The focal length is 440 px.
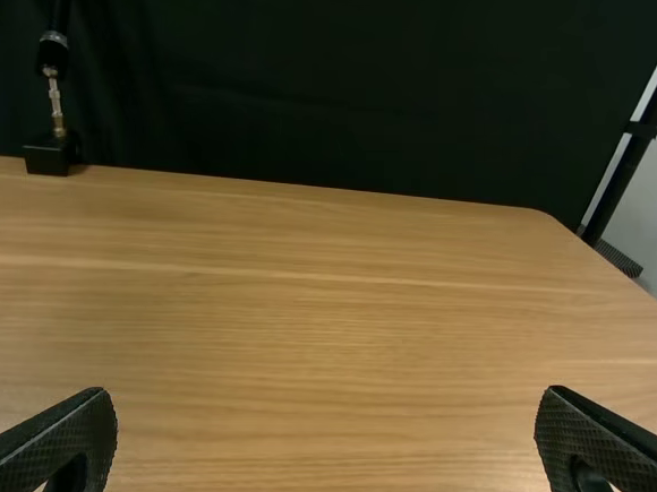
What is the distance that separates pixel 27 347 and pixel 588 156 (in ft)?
2.65

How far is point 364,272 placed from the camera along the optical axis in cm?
44.6

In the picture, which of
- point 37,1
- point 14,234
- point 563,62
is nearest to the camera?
point 14,234

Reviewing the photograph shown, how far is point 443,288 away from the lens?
0.44 m

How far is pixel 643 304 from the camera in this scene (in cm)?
47.7

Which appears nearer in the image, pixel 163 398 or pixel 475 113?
pixel 163 398

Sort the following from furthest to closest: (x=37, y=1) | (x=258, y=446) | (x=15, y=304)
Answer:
1. (x=37, y=1)
2. (x=15, y=304)
3. (x=258, y=446)

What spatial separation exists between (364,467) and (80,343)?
8.29 inches

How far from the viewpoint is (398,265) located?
46.8 cm

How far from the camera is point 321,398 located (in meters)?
0.30

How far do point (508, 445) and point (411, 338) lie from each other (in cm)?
10.8

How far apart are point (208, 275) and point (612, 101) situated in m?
0.68

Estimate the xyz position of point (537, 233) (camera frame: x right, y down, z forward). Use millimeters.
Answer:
(285, -17, 601)

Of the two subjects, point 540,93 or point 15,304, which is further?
point 540,93

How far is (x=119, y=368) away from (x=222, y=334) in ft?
0.25

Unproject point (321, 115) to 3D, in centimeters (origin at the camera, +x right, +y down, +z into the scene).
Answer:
(-1.1, -19.6, 66.6)

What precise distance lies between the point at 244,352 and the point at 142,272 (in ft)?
0.44

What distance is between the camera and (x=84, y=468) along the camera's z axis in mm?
83

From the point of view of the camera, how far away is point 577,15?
630mm

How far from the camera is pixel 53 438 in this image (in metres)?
0.07

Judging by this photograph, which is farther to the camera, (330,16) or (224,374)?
(330,16)

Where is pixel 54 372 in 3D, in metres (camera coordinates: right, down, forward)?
(-0.178, 0.083, 0.279)

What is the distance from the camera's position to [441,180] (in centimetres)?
73.5
